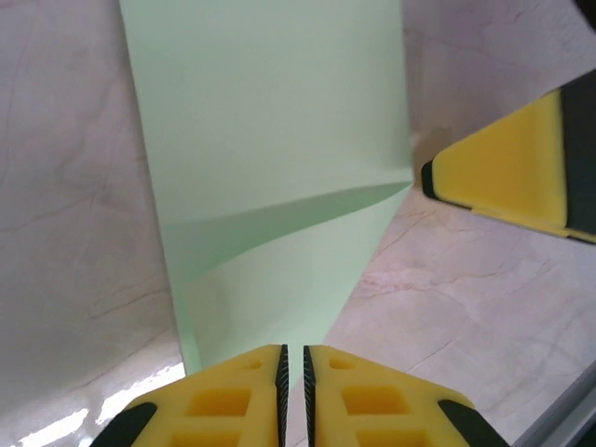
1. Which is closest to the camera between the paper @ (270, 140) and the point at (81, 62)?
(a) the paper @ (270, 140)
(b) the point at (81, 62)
b
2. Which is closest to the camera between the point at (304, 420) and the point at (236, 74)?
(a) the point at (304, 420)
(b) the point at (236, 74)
b
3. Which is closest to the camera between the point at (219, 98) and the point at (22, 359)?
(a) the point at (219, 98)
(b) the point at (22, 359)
b
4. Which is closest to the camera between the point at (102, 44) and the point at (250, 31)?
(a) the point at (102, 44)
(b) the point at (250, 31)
a
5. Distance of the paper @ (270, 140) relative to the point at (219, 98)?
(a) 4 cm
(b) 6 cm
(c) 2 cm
c
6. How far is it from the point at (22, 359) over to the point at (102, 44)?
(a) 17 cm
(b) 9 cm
b
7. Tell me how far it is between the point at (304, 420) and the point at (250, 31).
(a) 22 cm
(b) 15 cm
b
